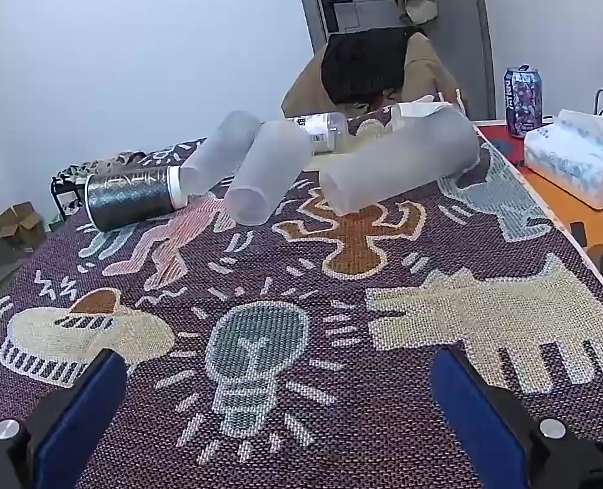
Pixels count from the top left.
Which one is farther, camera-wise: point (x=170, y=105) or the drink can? point (x=170, y=105)
